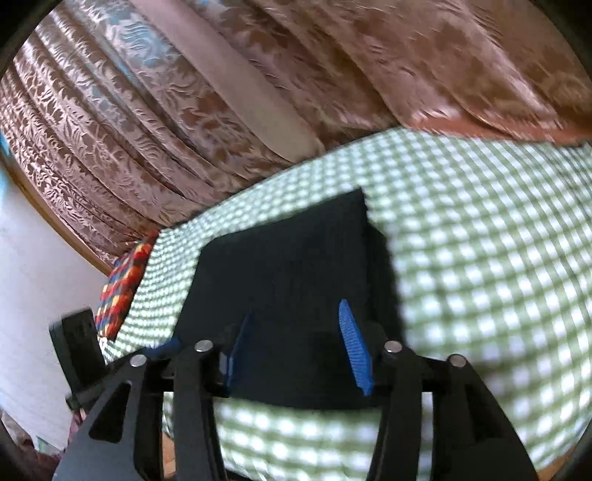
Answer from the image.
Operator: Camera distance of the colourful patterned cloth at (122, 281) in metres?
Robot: I'd estimate 0.622 meters.
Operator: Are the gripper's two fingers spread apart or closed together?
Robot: Spread apart
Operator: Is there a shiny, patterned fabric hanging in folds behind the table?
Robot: Yes, there is.
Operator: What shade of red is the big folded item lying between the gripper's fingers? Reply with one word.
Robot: Black
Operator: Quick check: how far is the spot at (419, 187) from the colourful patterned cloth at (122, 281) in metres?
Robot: 0.876 meters
